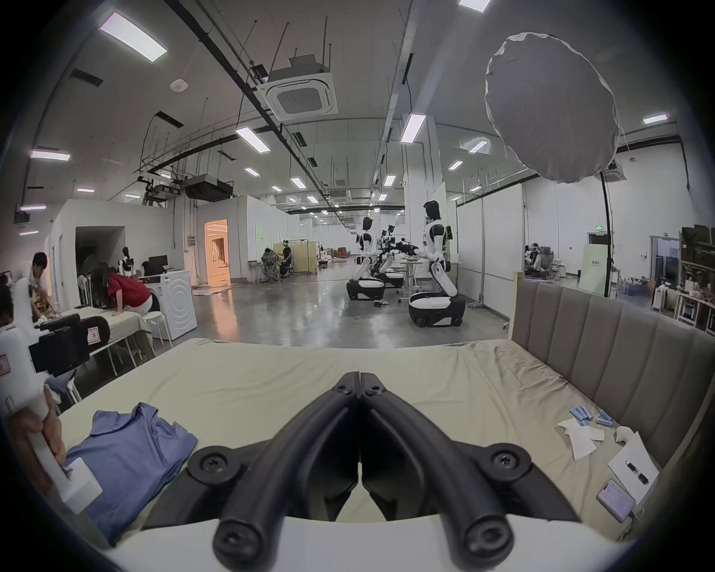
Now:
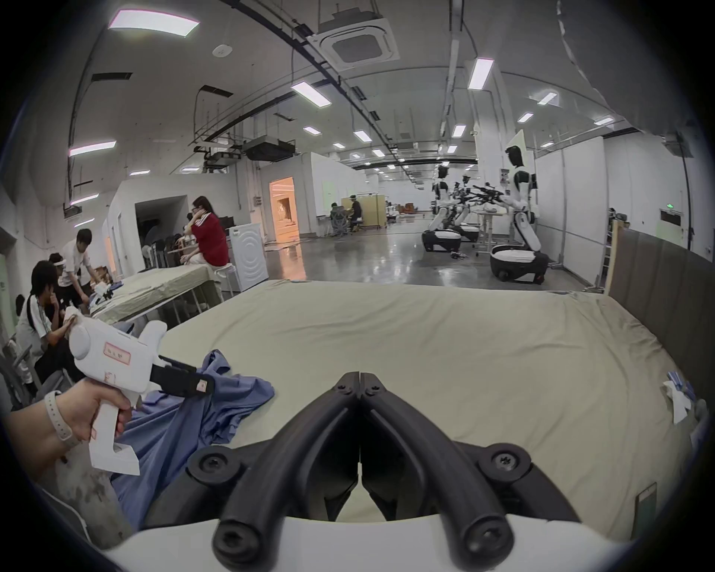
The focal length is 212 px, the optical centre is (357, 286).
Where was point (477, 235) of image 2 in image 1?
[402, 280]
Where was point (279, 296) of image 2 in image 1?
[203, 356]
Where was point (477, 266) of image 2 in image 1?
[398, 313]
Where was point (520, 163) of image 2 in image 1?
[436, 217]
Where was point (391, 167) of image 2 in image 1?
[324, 212]
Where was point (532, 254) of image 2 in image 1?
[448, 299]
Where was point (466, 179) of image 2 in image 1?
[391, 228]
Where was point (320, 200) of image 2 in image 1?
[252, 244]
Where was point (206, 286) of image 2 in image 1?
[138, 335]
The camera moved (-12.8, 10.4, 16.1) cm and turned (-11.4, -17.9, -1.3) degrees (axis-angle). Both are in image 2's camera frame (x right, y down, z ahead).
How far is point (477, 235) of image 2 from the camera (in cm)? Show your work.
Same point in image 1: (402, 280)
Lens distortion: too large to triangulate
Estimated depth ≈ 427.2 cm
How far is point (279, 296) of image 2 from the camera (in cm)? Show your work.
Same point in image 1: (203, 356)
Lens distortion: too large to triangulate
Estimated depth ≈ 96.9 cm
